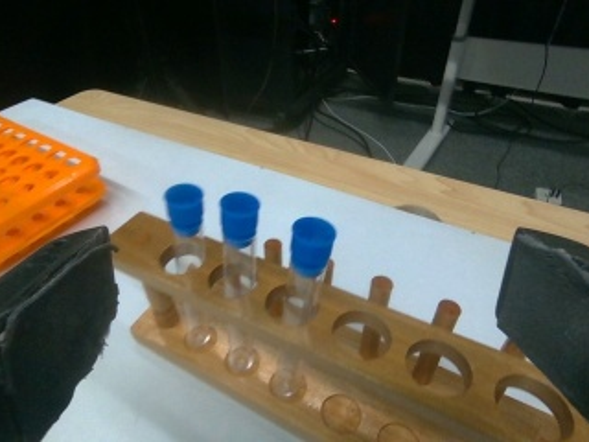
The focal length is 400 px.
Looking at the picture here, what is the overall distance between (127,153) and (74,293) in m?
0.399

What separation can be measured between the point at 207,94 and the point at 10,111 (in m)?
1.112

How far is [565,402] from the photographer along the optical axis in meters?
0.138

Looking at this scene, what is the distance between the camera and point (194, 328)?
225mm

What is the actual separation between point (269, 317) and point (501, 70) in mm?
1614

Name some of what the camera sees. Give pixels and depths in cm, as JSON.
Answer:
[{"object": "wooden rack", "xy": [391, 369], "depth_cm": 14.8}]

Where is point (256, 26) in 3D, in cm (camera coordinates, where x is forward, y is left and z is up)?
(142.7, 13.7, 69.9)

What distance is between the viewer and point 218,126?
0.519 meters

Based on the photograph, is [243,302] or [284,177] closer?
[243,302]

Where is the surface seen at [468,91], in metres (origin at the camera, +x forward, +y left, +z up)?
(2.001, -0.839, 0.630)

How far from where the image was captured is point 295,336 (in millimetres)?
158

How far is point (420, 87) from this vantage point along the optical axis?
210.8 cm

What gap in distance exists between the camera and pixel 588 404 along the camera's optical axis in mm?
72

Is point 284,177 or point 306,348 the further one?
point 284,177

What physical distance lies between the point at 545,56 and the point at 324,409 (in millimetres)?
1571

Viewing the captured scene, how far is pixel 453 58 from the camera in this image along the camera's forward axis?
1.462 metres

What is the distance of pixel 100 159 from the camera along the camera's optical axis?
421mm

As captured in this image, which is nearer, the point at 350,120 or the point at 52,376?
the point at 52,376
